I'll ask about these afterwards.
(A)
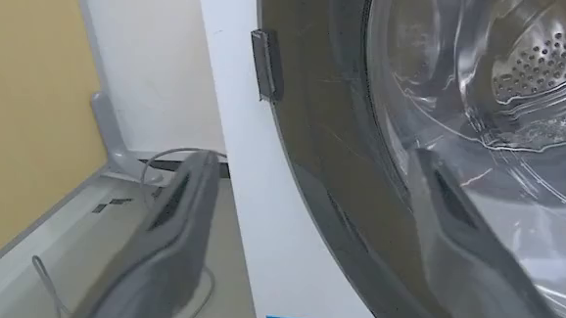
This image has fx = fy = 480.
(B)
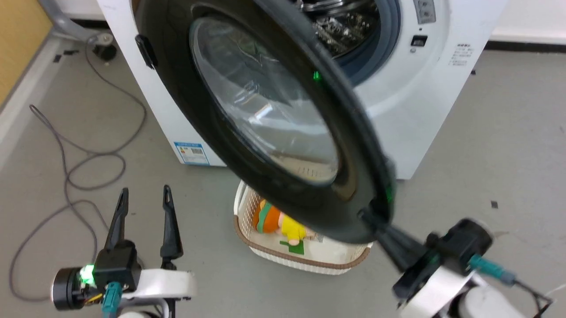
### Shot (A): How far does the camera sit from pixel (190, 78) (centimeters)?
109.8 cm

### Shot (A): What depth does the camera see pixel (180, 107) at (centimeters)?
114.5 cm

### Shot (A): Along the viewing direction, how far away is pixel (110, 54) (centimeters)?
111.9 cm

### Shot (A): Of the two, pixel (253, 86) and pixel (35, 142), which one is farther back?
pixel (35, 142)

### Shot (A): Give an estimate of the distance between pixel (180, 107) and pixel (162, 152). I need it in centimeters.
14.1 cm

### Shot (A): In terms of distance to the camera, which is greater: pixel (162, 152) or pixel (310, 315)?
pixel (162, 152)

